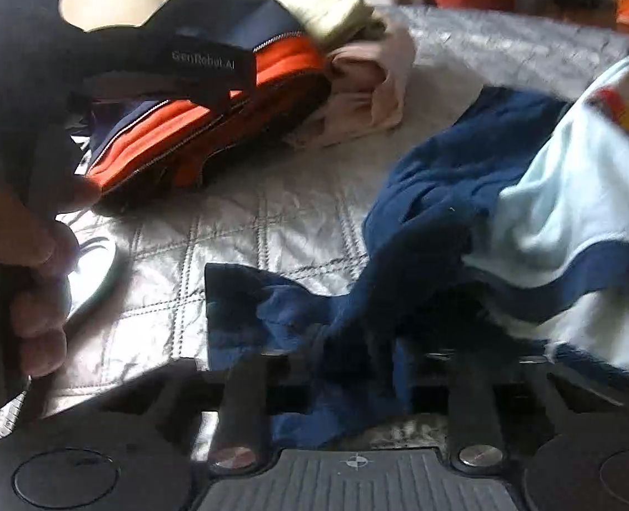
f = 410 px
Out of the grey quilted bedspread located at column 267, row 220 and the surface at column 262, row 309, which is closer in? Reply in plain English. The surface at column 262, row 309 is nearer the lens.
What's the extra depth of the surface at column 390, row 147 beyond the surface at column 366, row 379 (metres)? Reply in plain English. Close to 0.126 meters.
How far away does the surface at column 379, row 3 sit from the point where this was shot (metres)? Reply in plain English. I'd say 1.025 meters.
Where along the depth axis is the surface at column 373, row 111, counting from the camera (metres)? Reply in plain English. Roughly 0.296 meters.
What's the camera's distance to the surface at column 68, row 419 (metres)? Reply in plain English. About 0.063 meters from the camera.
